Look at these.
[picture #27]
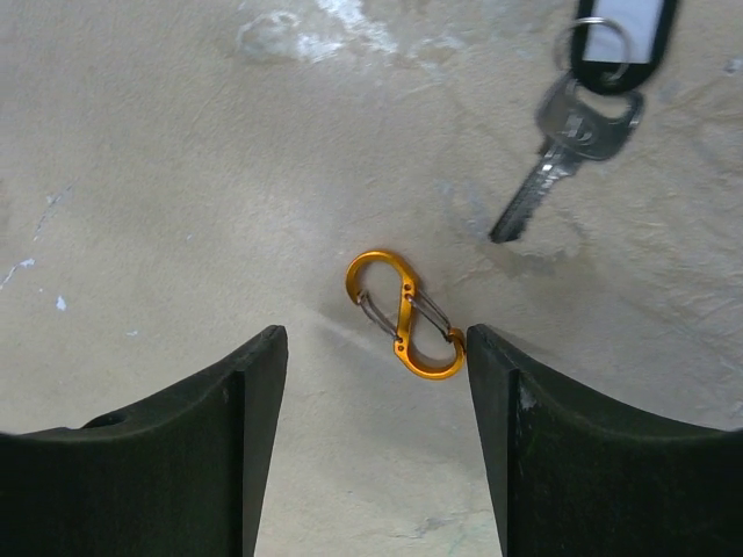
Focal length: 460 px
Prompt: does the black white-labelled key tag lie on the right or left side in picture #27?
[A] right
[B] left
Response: [A]

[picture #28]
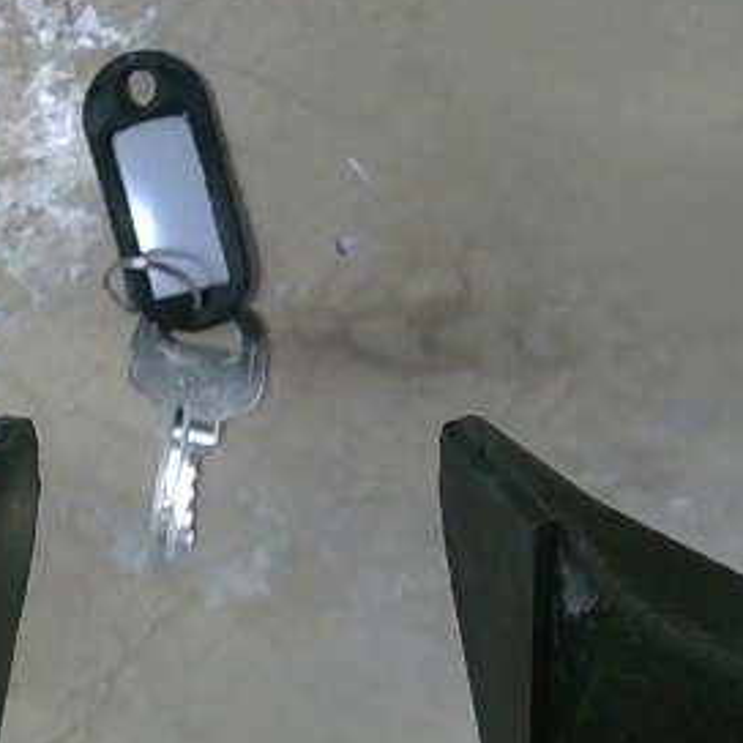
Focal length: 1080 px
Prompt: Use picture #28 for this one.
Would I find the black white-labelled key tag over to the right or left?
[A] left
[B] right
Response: [A]

